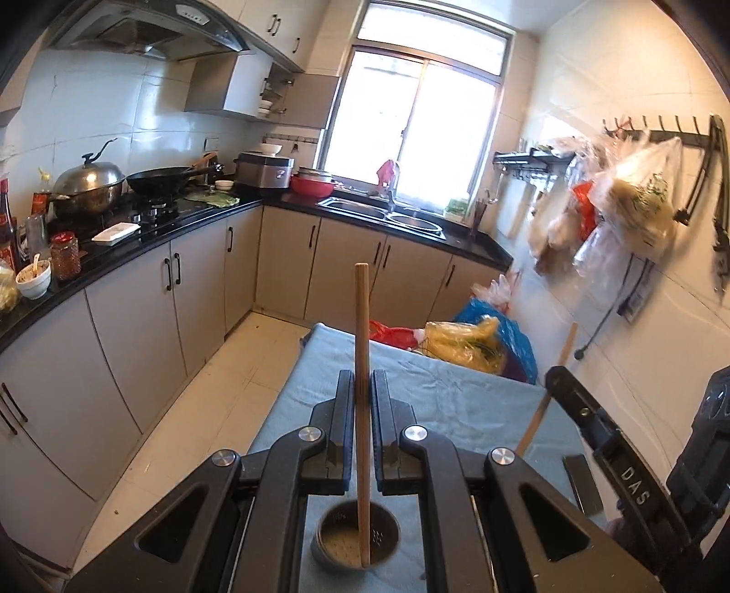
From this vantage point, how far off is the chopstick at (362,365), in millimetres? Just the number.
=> 116
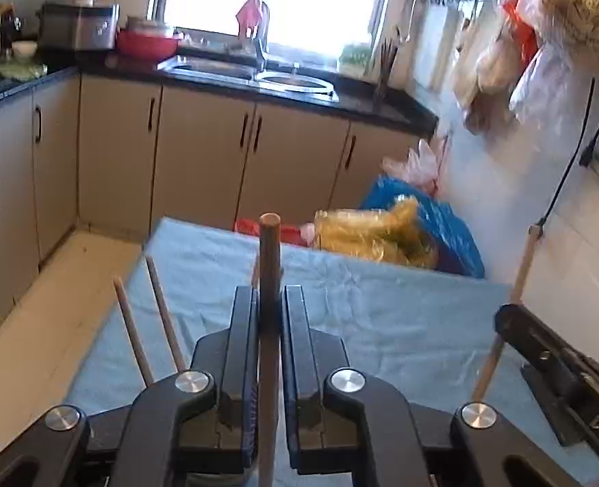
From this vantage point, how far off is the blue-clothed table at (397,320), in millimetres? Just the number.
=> 633
